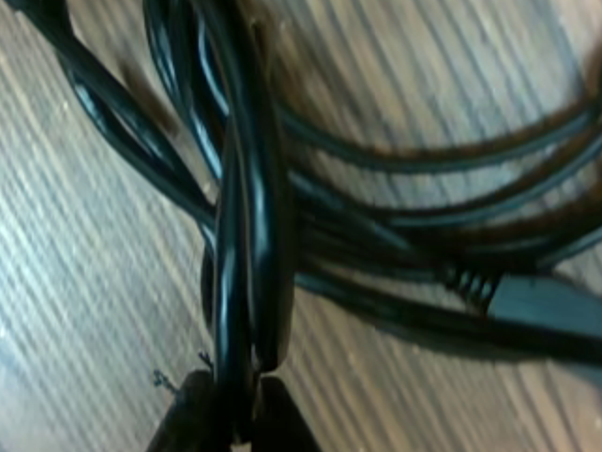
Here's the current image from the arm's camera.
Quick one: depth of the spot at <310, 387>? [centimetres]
~15.0 centimetres
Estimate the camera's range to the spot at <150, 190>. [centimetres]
~14.2 centimetres
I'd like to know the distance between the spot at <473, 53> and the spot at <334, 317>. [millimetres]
~67 millimetres
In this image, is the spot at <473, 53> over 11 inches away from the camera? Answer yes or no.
No
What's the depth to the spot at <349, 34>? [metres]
~0.133 metres
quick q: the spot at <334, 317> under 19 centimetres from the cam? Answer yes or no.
Yes
